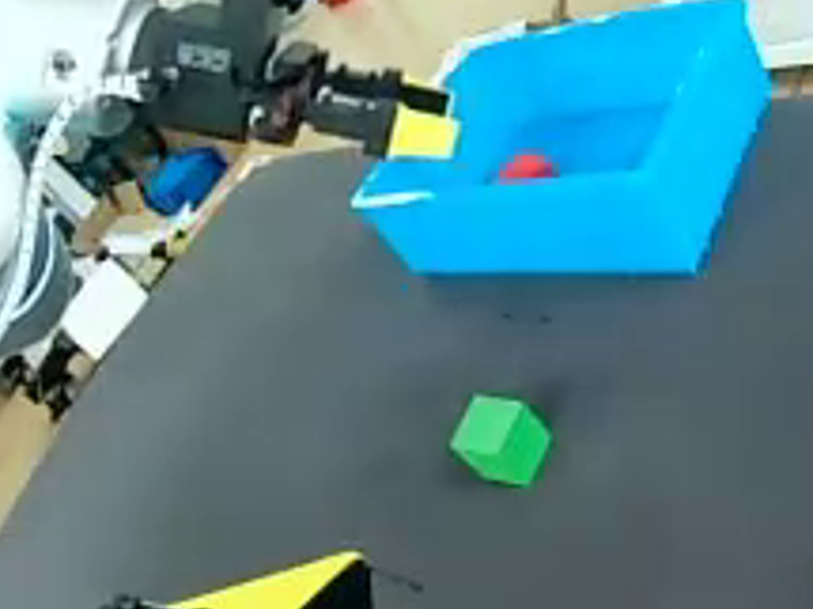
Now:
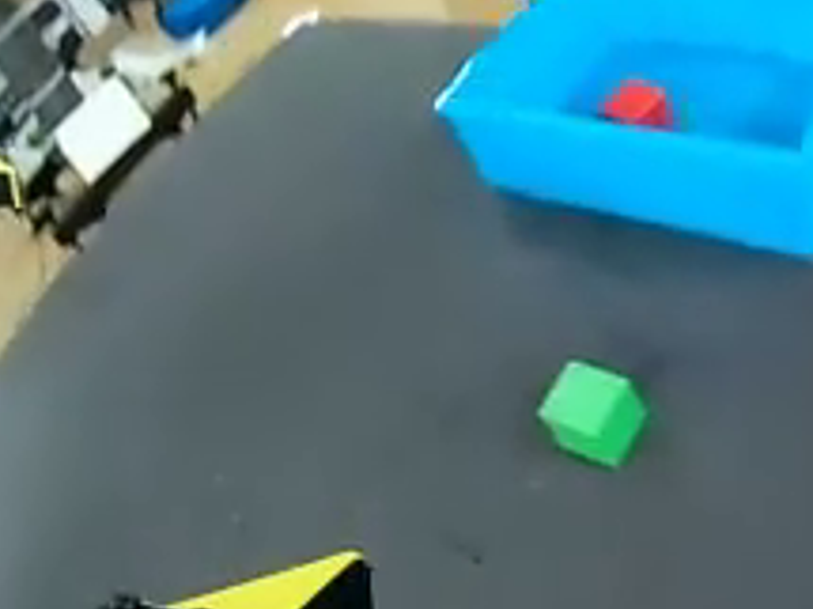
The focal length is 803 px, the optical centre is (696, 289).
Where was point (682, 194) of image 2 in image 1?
[564, 236]
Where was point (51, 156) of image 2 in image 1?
[58, 343]
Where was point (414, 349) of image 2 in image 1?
[356, 422]
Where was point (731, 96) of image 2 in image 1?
[616, 147]
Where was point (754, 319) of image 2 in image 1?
[642, 335]
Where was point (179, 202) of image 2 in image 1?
[157, 339]
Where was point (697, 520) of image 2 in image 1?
[601, 521]
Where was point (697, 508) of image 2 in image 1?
[601, 511]
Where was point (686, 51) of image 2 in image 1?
[576, 118]
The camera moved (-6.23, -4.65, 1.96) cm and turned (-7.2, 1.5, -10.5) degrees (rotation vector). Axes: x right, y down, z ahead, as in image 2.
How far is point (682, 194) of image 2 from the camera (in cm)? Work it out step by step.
Match in image 1: (564, 236)
Lens distortion: small
Corrected for the turn = (564, 236) rotated by (7.2, -1.5, 10.5) degrees = (561, 107)
Disparity in x = 561 - 682 = -121 px
Pixels from centre = 561 - 696 = -135 px
Depth = (focal length · move right - pixels from centre · move ahead) / disparity = (803 · (-6.23) - (-135) · 1.96) / (-121) = (-5002.69 - (-264.6)) / (-121) = -4738.09 / (-121) = 39.2 cm
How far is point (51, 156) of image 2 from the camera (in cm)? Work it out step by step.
Match in image 1: (58, 343)
Lens distortion: too large to triangulate
Depth ≈ 228.0 cm
